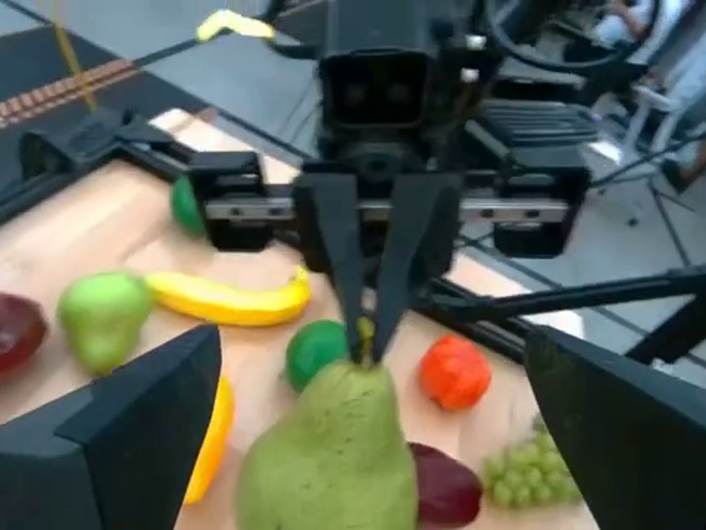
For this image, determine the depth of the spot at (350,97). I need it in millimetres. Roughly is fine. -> 206 millimeters
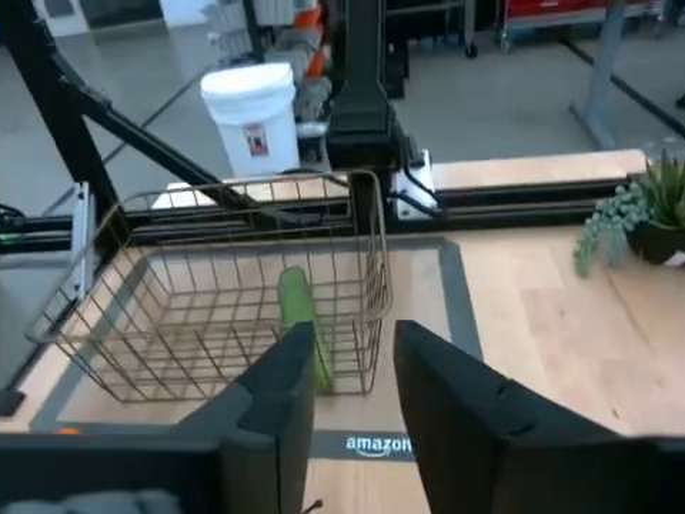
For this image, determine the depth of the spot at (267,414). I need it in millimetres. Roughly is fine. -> 62 millimeters
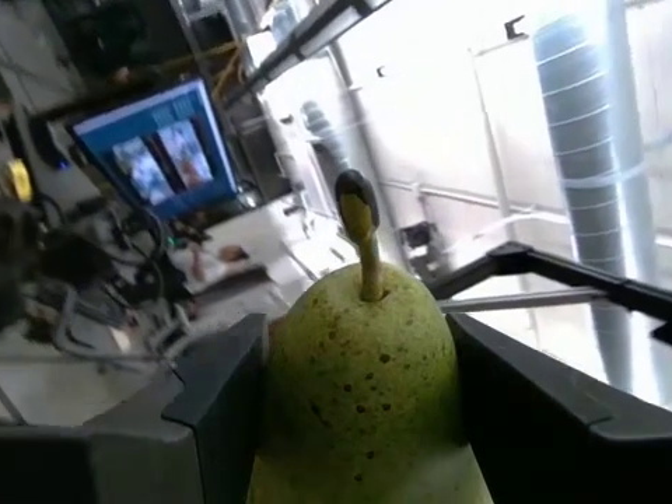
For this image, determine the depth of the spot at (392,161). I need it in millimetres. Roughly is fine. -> 4233 millimeters
